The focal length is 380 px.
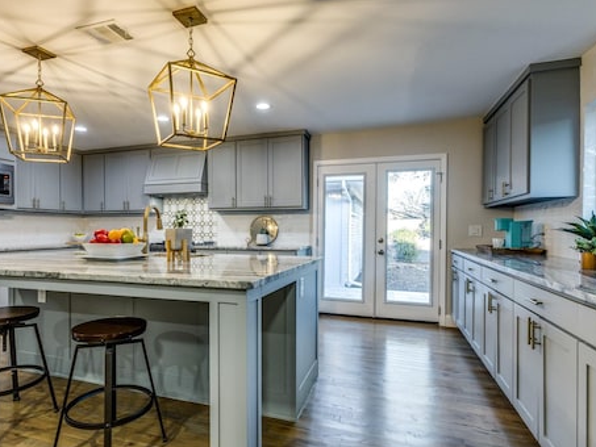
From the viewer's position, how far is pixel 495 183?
4056 millimetres

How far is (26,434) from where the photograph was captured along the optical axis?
1.95 m

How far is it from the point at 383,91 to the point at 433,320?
9.03 ft

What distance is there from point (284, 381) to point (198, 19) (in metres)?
2.25

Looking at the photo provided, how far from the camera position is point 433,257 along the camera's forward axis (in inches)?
188

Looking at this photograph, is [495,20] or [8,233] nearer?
[495,20]

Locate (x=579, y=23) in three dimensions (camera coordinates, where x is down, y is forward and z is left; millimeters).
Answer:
(-1225, 2580, -1704)

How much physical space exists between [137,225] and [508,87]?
5.04 m

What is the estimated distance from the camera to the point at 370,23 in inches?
96.5

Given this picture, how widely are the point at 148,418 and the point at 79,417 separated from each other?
1.44ft

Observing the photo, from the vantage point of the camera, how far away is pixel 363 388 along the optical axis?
9.12 feet

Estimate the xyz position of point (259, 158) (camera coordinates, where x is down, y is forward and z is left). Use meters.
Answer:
(-0.85, 5.01, 0.52)

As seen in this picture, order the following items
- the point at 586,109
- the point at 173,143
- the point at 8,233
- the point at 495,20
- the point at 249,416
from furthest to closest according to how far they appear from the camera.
the point at 8,233 > the point at 586,109 > the point at 495,20 > the point at 173,143 > the point at 249,416

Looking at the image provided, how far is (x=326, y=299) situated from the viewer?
5.07 meters

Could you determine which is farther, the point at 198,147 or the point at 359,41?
the point at 359,41

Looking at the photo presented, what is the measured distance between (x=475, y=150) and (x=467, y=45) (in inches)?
81.2

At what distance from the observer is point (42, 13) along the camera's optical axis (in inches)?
83.9

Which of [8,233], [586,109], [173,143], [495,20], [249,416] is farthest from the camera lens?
[8,233]

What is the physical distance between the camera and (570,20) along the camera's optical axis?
254 cm

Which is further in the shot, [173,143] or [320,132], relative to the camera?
[320,132]

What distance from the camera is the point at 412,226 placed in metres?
4.86

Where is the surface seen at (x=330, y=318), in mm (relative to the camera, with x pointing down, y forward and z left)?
(1218, 4862, -397)

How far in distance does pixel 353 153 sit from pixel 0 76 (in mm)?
3789
